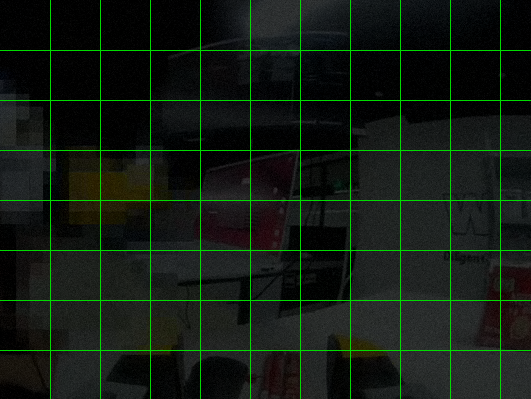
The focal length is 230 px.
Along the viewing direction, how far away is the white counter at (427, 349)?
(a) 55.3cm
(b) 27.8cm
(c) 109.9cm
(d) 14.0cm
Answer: b
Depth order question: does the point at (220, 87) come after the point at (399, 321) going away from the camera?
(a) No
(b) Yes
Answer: b
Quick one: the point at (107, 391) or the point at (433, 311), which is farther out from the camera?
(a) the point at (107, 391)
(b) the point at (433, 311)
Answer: b
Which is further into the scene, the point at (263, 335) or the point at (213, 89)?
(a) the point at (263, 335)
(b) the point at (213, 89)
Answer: b
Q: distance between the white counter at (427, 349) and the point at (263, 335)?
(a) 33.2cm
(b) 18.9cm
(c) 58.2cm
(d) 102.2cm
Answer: a
